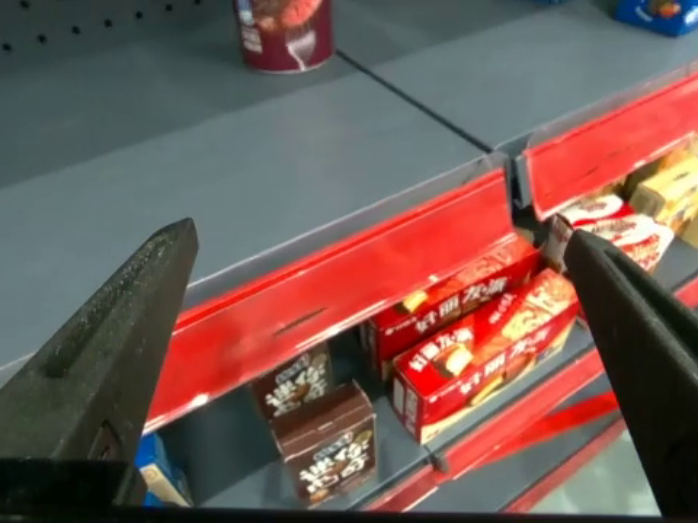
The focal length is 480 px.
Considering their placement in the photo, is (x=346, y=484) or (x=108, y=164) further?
(x=346, y=484)

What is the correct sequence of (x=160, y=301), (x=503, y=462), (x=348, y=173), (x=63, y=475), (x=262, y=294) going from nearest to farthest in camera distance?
1. (x=63, y=475)
2. (x=160, y=301)
3. (x=262, y=294)
4. (x=348, y=173)
5. (x=503, y=462)

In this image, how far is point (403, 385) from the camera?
1.748 feet

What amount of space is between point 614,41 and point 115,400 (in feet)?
1.285

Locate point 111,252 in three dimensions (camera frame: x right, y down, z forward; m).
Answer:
(-0.110, -0.004, 0.224)

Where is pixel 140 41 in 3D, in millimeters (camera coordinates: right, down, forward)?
(-164, -172, 384)

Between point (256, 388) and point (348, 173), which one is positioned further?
point (256, 388)

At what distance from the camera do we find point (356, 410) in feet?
1.491

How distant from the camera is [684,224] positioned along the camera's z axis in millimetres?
756

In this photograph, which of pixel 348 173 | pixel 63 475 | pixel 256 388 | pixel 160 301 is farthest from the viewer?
pixel 256 388

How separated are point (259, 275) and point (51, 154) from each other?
16.5 cm

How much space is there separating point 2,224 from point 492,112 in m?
0.270

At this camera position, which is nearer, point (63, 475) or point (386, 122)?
point (63, 475)

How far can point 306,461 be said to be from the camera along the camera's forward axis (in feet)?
1.464

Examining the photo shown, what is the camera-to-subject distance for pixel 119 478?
6.7cm

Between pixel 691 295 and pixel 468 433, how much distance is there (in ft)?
1.362

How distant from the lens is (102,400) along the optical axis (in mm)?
79

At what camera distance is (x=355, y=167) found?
259 mm

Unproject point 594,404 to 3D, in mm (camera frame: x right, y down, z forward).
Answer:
(485, 286, 989)

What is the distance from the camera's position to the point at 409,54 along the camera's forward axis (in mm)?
349

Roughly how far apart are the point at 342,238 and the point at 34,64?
29.7 centimetres

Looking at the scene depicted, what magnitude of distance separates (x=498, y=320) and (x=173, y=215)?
41.4 cm

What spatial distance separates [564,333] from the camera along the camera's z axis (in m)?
0.615
